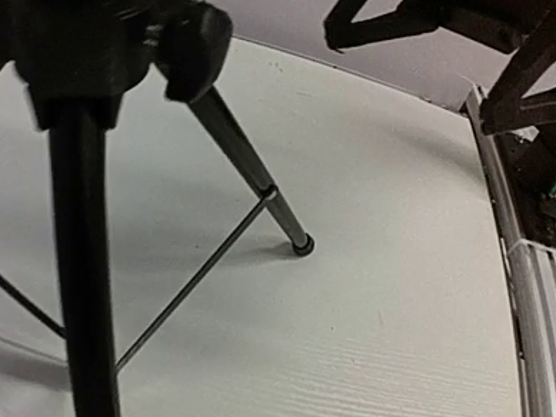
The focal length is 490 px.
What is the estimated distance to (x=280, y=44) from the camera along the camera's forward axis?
2.269 ft

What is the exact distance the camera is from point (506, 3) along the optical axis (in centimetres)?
21.3

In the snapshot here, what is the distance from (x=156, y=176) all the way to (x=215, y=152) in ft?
0.232

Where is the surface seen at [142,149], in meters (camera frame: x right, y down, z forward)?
(-0.130, -0.058, 0.454)

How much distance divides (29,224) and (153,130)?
167 mm

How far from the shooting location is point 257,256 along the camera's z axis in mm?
406

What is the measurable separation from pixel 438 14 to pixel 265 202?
0.146 m

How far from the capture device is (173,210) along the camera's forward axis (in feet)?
1.357

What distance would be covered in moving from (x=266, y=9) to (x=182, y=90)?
0.598 meters

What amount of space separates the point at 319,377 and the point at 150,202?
20.5 centimetres

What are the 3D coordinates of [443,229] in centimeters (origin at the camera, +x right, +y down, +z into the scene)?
(17.6, 2.1, 49.8)

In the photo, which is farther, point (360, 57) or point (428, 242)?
point (360, 57)

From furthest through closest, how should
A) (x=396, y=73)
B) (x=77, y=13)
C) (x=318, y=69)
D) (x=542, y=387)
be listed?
(x=396, y=73) → (x=318, y=69) → (x=542, y=387) → (x=77, y=13)

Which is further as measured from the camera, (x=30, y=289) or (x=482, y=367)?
(x=482, y=367)

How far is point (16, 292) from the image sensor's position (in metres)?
0.317

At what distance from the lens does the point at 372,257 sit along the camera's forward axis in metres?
0.442

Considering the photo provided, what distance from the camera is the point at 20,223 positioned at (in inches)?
14.13

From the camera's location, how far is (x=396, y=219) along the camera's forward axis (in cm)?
48.6

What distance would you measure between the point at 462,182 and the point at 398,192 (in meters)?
0.108

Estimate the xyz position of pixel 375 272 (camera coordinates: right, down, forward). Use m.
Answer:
(0.088, 0.056, 0.430)

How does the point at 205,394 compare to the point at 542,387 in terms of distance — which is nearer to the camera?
the point at 205,394

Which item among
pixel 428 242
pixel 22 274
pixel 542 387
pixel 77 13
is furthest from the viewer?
pixel 428 242

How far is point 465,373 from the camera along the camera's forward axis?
0.383 metres
